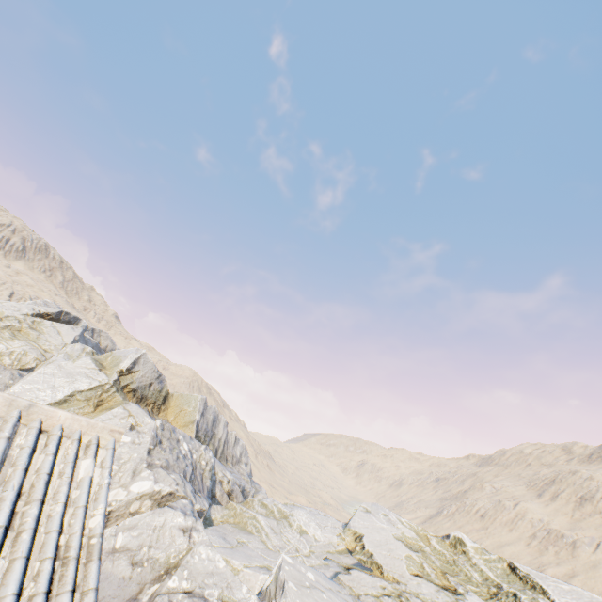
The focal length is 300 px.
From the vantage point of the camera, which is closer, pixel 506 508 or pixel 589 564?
pixel 589 564

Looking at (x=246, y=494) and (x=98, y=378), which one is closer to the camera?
(x=98, y=378)

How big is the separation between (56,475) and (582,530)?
7767 centimetres

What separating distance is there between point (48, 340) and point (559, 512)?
8674 cm

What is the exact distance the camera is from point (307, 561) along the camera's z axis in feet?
43.0

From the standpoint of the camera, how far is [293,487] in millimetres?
64750

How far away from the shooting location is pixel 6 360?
2211 cm

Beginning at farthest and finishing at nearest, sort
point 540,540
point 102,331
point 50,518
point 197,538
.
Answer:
point 540,540, point 102,331, point 197,538, point 50,518

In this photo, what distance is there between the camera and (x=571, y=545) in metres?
45.8

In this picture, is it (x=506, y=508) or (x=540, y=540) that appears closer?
(x=540, y=540)

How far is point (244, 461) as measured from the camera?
3231 centimetres

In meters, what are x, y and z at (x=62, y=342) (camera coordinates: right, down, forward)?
(-20.84, 3.66, 26.31)

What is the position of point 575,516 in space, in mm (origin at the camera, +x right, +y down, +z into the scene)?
(50329, 39625, 55250)

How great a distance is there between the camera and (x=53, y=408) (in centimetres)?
286

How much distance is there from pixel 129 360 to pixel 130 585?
54.4 ft

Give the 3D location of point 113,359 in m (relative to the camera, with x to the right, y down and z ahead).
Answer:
(-14.81, 4.64, 23.75)

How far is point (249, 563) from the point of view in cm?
1187

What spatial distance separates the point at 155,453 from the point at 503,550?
62.5 m

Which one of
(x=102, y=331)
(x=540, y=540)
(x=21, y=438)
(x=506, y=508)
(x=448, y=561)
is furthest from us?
(x=506, y=508)

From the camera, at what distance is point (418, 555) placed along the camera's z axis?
13.7 meters

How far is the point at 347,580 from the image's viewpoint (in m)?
12.1

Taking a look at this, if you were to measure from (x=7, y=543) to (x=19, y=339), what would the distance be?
30676 mm

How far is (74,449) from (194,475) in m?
17.4
